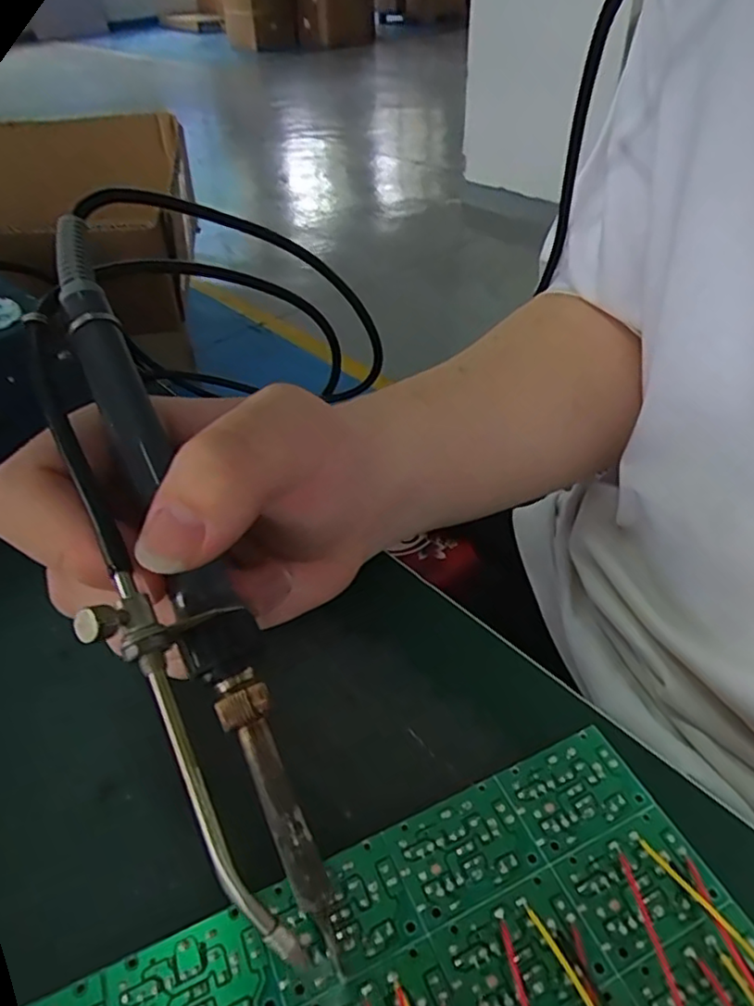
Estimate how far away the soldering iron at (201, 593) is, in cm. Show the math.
Edge pixels: (58, 297), (340, 975)
Physical size parallel to the image plane ≈ 19.6 cm
Apparent size = √((340 - 58)² + (975 - 297)²) = 734 px
Focal length ≈ 640 px
Distance = focal length × physical size / apparent size = 640 × 19.6 / 734 = 17.1 cm
